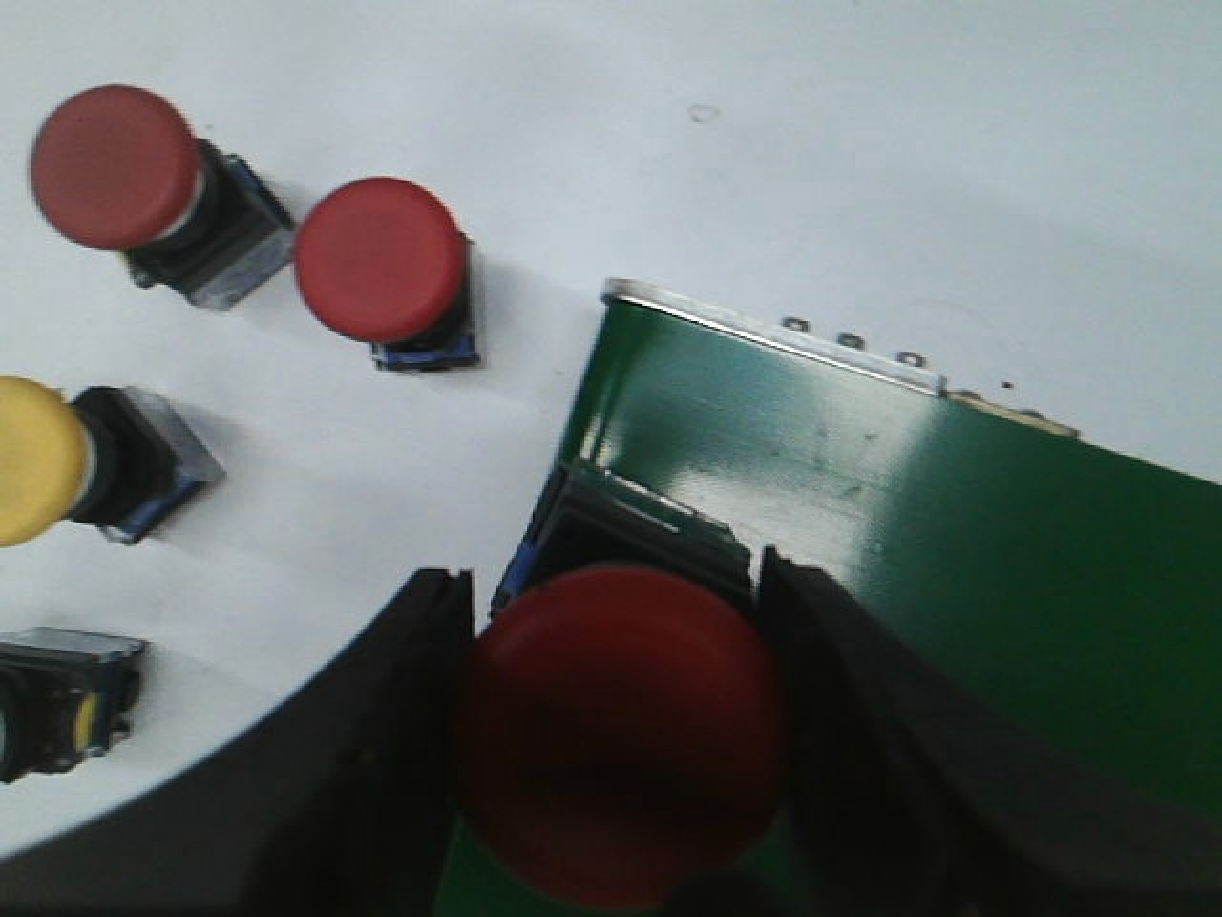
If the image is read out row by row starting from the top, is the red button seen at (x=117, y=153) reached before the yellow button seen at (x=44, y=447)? yes
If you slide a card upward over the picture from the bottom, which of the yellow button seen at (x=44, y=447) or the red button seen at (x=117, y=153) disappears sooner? the yellow button
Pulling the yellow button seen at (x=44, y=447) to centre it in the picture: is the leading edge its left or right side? right
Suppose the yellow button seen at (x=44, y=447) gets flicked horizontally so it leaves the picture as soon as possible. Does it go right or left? left
